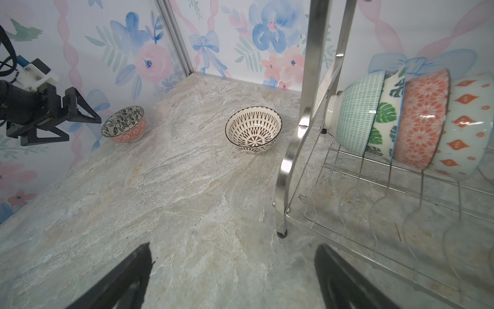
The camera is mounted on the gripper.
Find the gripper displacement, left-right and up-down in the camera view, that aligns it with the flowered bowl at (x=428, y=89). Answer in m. right: 0.214 metres and up: 0.062 metres
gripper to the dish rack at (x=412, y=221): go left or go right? right
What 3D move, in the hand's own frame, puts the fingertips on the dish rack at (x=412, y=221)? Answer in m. right: 0.257 metres, down: 0.102 metres and forward: 0.115 metres
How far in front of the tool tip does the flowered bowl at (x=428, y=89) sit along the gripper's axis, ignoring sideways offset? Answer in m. 0.134 metres
